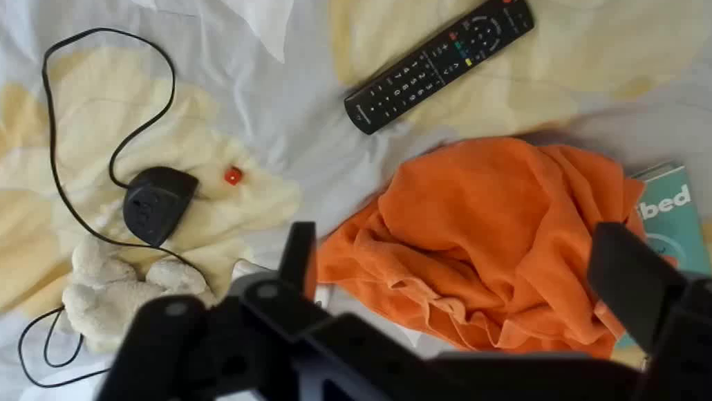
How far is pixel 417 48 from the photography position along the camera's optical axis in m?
0.53

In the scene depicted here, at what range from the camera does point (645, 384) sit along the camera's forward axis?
7.9 cm

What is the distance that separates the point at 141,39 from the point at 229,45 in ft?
0.31

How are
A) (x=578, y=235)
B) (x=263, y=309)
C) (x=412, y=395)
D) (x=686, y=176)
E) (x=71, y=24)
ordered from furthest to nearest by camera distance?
(x=686, y=176) > (x=71, y=24) > (x=578, y=235) > (x=263, y=309) > (x=412, y=395)

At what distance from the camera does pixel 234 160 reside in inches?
23.38

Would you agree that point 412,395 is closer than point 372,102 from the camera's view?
Yes

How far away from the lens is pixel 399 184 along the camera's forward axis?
21.98 inches

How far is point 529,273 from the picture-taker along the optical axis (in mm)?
512

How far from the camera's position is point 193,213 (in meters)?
0.63

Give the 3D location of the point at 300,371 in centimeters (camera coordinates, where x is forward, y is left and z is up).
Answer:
(9.7, 1.1, -3.3)

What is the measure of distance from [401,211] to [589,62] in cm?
25.1

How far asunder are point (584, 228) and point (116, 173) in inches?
20.38

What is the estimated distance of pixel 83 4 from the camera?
1.703ft

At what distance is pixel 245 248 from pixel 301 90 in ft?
0.72

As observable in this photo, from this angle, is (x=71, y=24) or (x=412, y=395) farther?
(x=71, y=24)

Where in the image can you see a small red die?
(233, 176)

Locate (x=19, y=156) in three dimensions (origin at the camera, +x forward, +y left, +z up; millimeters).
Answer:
(593, 396, 52)

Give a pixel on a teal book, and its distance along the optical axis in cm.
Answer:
(671, 220), 61.2 cm

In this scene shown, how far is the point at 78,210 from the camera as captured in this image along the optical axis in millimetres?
623
